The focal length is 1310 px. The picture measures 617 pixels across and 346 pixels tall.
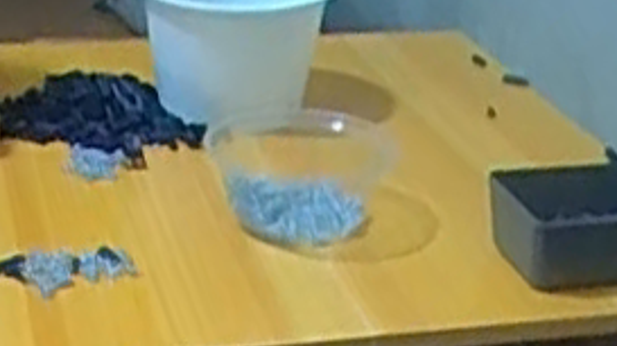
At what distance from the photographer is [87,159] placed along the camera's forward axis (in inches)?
39.92

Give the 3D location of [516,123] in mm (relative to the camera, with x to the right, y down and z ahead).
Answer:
(188, -45, 1192)

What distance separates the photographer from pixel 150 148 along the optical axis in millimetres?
1055

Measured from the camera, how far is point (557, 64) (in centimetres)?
121.4

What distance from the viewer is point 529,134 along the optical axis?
1.194 meters

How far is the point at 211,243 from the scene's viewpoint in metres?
0.912

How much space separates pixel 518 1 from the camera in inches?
51.71

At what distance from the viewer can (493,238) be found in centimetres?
92.0

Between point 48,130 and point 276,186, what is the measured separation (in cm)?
22.8

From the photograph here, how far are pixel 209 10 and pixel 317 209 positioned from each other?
20.7 cm

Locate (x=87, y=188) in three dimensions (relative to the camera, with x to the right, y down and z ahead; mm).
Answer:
(-167, 12, 984)

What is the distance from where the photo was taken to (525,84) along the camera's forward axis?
1.228 m

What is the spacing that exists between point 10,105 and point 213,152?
0.200 metres

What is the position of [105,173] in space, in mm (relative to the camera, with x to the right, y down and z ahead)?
(-157, 0, 1008)

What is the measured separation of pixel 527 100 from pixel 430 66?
113 mm

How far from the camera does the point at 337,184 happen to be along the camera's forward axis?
935 millimetres
